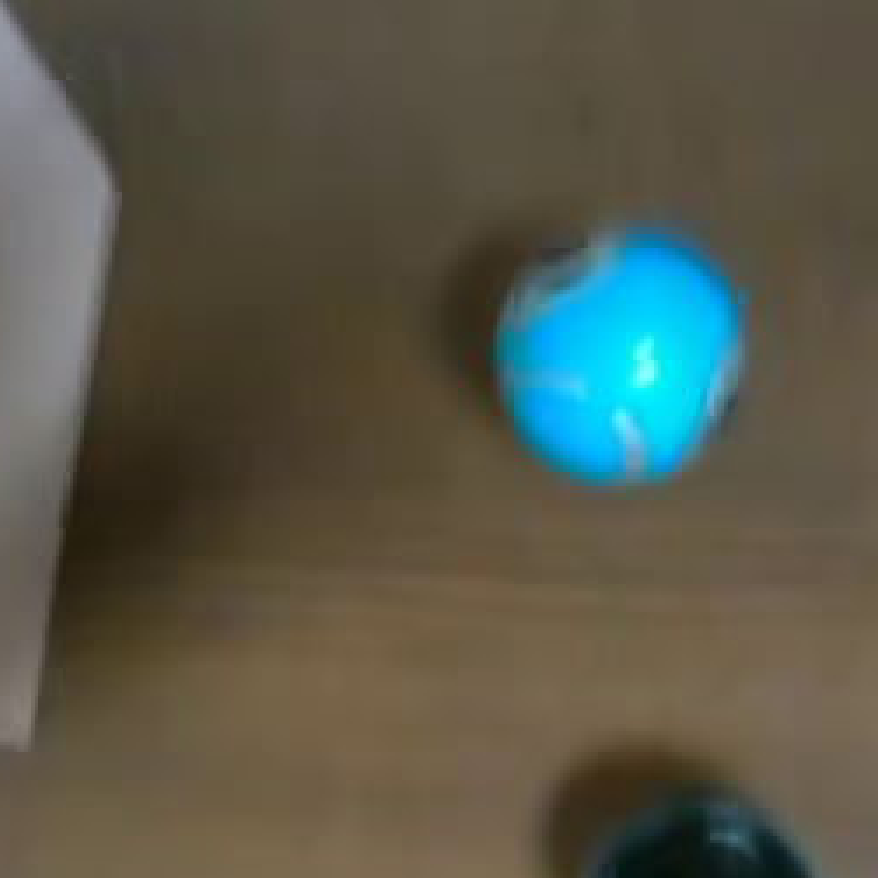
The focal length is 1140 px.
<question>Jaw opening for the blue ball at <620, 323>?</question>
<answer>About 2.2 inches, judging by the image.</answer>
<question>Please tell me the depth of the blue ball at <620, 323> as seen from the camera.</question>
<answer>Approximately 10.1 inches.</answer>
